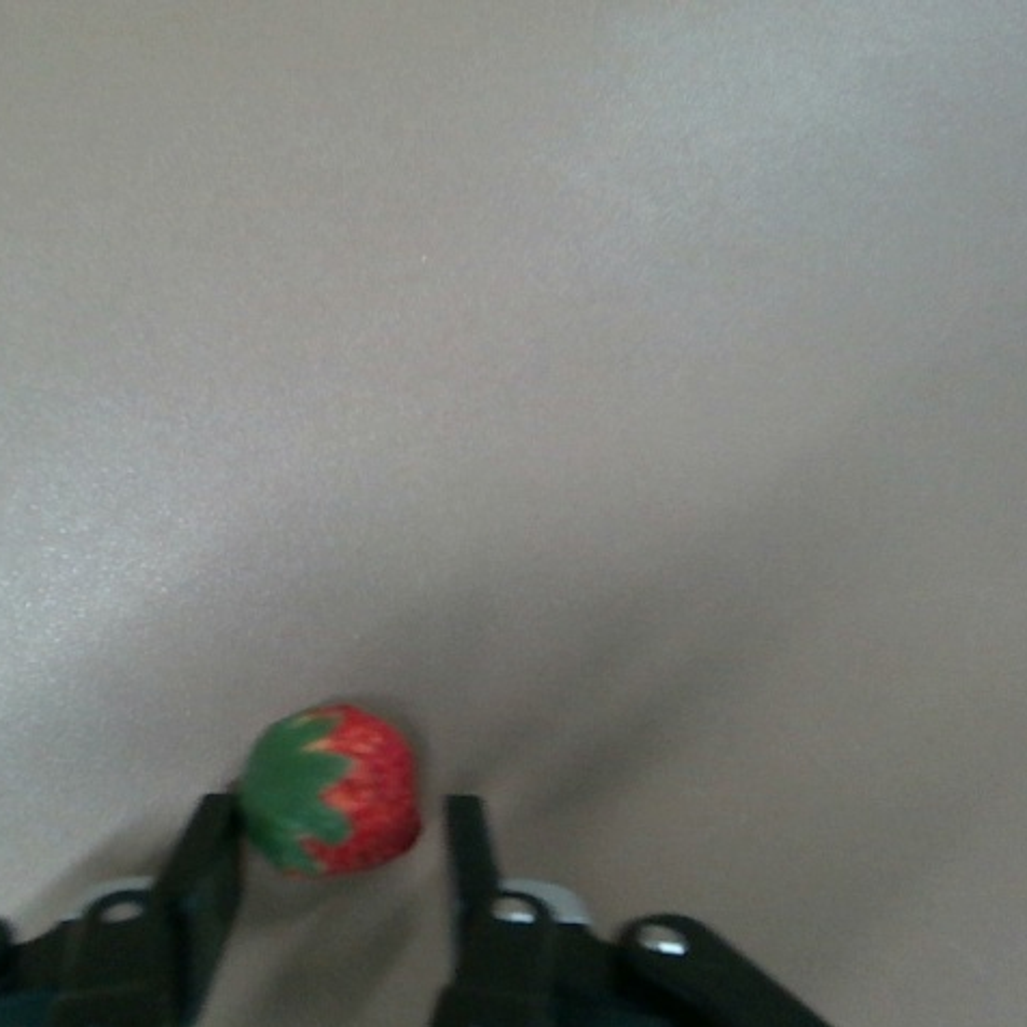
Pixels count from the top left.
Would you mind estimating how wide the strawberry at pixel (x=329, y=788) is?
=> ~3.2 centimetres
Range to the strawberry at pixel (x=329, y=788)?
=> ~14.3 centimetres
